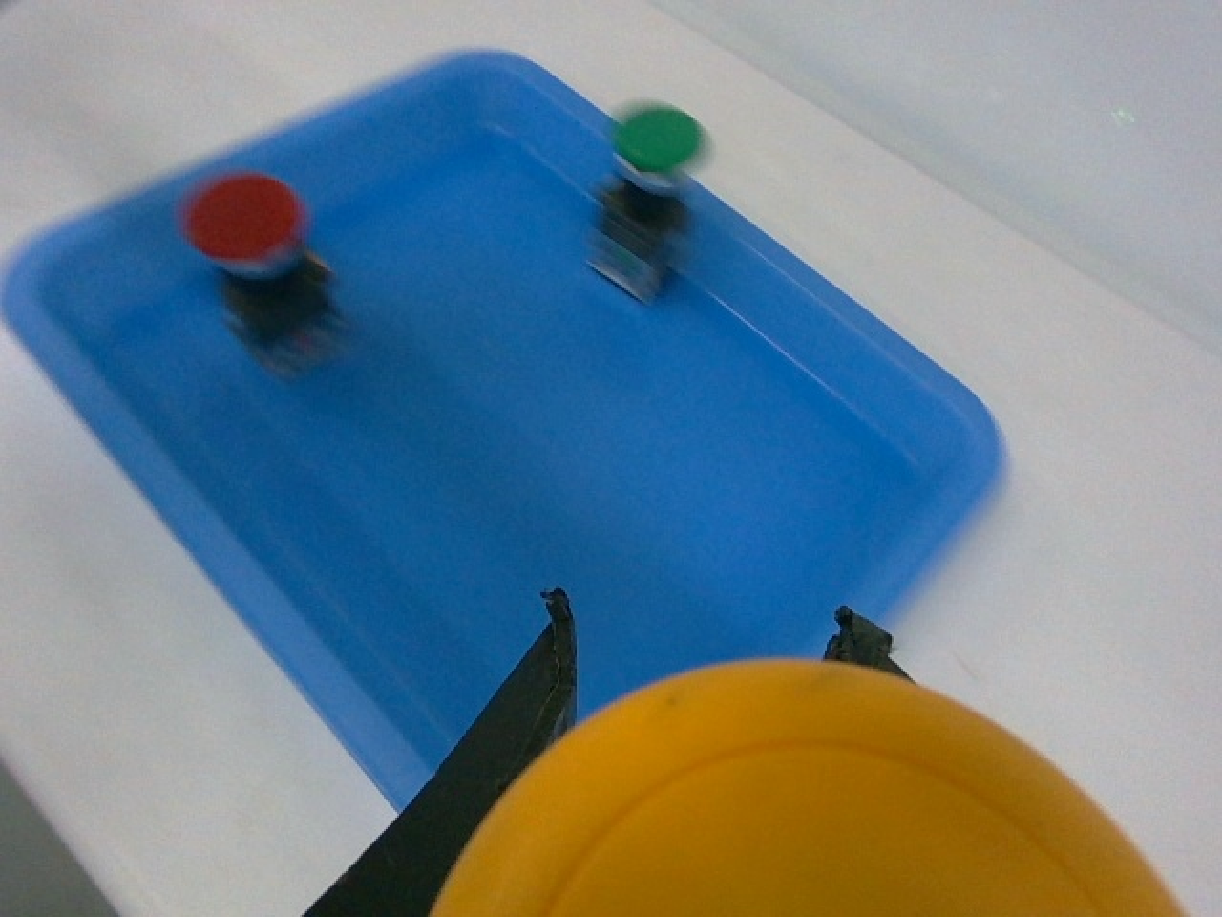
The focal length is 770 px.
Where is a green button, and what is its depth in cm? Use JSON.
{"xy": [659, 134], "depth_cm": 29.6}
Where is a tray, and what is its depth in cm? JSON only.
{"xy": [728, 459], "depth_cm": 31.7}
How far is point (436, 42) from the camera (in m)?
0.434
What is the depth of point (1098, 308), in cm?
39.5
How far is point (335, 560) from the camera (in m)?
0.274
